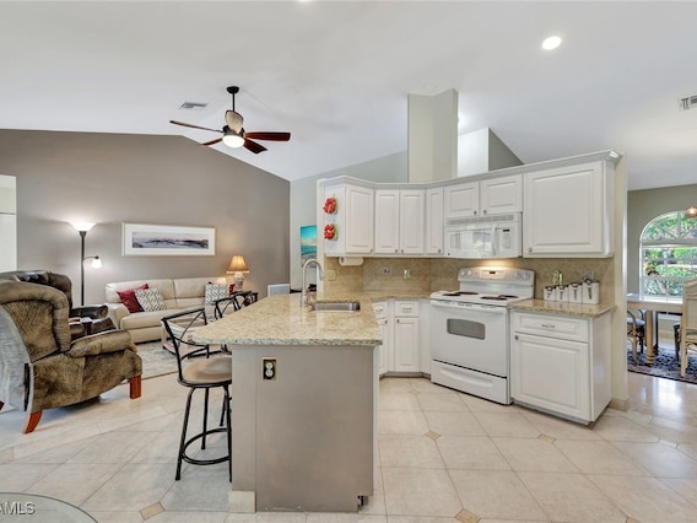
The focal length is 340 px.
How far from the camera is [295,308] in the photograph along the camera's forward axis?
2.53 meters

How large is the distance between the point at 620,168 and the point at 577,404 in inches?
76.5

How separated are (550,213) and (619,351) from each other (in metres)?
1.32

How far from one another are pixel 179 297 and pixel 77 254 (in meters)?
1.60

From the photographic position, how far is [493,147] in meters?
4.76

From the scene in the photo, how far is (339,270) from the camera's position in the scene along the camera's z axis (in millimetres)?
3866

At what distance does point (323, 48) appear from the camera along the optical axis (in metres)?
3.01

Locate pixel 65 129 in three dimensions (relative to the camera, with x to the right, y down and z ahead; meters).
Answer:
(-4.25, -1.98, 5.02)

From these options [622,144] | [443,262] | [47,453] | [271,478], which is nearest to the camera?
[271,478]

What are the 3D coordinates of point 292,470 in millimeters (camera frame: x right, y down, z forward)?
(-279, 1041, 1683)

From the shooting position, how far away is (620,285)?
9.52ft

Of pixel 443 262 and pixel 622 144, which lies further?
pixel 622 144

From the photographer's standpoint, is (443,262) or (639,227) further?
(639,227)

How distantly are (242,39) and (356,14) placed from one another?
101cm

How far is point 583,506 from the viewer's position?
1.78m

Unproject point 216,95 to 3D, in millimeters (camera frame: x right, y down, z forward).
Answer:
(-1552, -1953, 3962)

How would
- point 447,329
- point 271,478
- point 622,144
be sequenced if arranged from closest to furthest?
point 271,478 → point 447,329 → point 622,144

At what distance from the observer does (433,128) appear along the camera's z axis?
392cm

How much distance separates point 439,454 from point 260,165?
6.18m

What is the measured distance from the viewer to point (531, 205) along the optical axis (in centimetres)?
306

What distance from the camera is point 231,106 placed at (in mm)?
4328

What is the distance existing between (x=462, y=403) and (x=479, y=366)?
36 centimetres

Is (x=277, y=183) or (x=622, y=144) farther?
(x=277, y=183)
